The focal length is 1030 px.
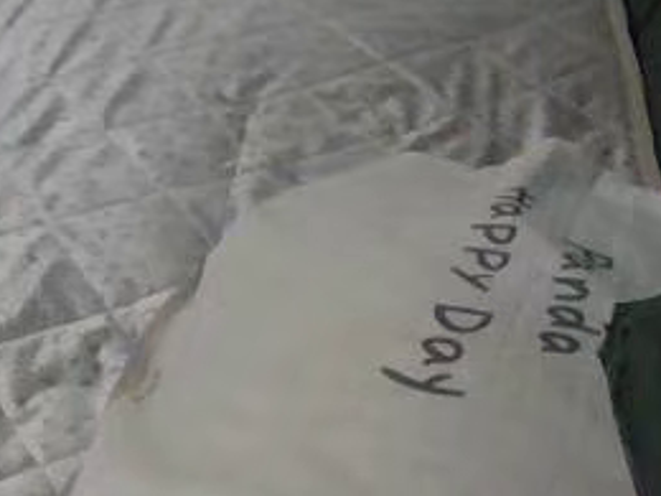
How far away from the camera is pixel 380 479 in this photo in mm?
353

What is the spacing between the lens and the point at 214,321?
0.47m

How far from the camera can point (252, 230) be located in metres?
0.57

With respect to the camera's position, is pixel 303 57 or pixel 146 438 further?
pixel 303 57

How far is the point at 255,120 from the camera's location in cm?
84.4

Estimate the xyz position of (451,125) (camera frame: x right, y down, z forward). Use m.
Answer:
(0.096, -0.100, 0.873)

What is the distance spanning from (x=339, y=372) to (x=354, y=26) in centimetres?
65.0

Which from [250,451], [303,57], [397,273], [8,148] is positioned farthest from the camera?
[303,57]

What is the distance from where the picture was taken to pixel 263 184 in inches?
30.55

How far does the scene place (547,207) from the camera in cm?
50.6

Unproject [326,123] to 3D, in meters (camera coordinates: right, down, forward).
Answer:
(-0.005, -0.102, 0.854)

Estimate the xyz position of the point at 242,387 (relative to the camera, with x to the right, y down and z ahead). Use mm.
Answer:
(-34, 53, 392)

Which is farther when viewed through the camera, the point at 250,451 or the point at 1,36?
the point at 1,36

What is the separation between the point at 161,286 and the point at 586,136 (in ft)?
1.30

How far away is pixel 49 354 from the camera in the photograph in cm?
60.7

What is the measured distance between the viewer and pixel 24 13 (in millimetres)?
941

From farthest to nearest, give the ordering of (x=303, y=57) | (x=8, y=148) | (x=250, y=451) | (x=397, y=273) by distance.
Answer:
(x=303, y=57), (x=8, y=148), (x=397, y=273), (x=250, y=451)

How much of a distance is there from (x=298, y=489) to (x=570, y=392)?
0.367ft

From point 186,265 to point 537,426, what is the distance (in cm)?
36.0

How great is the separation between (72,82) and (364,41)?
0.28 metres

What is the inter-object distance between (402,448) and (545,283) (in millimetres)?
117

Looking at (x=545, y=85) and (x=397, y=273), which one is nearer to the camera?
(x=397, y=273)

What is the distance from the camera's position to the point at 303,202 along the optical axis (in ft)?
1.91
